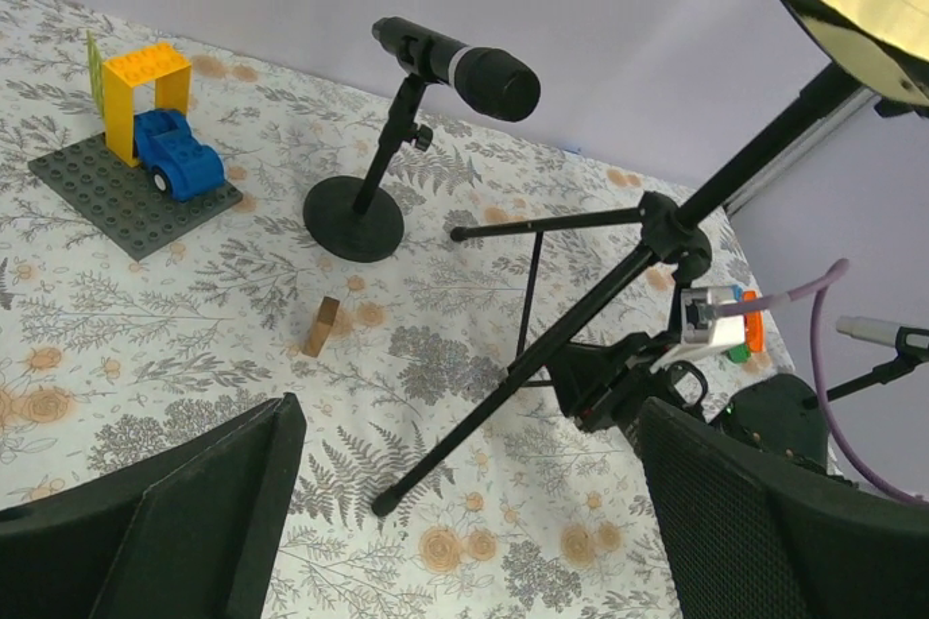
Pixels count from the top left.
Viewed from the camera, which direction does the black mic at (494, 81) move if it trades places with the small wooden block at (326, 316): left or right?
left
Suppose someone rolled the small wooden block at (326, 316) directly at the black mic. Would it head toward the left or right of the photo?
right
